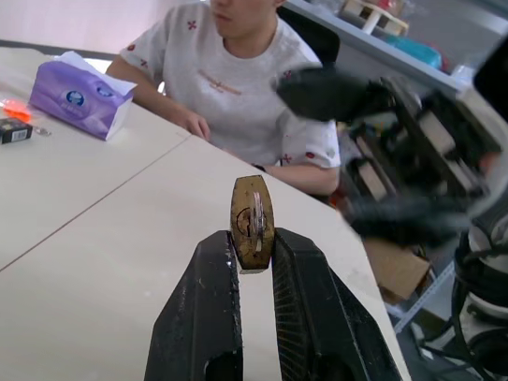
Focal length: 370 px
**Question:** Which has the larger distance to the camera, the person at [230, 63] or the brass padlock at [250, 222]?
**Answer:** The person lies farther out.

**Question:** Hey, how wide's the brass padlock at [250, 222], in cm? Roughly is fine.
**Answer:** It's about 1 cm across.

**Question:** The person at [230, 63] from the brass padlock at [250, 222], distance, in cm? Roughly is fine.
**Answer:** roughly 89 cm

